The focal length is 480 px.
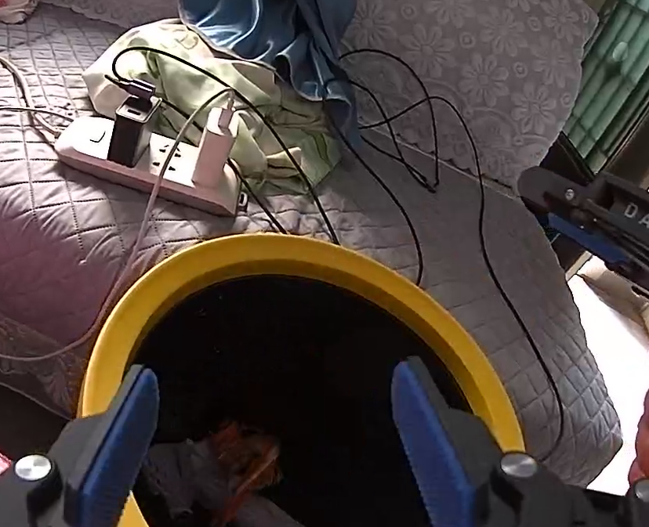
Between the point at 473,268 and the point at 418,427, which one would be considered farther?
the point at 473,268

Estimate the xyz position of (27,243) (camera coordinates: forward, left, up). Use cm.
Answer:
(37.6, 26.6, 1.7)

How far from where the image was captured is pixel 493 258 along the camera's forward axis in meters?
0.689

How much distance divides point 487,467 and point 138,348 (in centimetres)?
20.2

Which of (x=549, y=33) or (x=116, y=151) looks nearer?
(x=116, y=151)

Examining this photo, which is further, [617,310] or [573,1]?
[617,310]

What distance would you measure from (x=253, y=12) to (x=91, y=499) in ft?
2.249

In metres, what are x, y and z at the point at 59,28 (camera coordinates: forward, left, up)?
(0.700, 0.468, 0.427)

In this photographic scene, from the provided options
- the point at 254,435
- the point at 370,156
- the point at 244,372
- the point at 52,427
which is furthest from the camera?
the point at 370,156

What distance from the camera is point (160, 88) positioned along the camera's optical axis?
20.39 inches

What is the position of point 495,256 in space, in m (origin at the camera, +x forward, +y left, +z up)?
(0.691, -0.257, 0.009)

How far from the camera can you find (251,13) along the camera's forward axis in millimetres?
636

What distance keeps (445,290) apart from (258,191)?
0.250 metres

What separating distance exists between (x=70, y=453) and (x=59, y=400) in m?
0.491

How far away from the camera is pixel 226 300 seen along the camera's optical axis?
1.020ft

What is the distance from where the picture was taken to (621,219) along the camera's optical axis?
165 mm

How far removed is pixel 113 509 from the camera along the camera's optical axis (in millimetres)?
78

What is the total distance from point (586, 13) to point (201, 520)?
1116 millimetres

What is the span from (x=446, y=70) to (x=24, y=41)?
2.455 ft

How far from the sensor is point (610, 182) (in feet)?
0.549

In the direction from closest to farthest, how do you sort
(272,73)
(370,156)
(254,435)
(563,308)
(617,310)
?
(254,435) < (272,73) < (563,308) < (370,156) < (617,310)

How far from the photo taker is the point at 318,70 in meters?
0.644

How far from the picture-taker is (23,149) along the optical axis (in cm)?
41.9
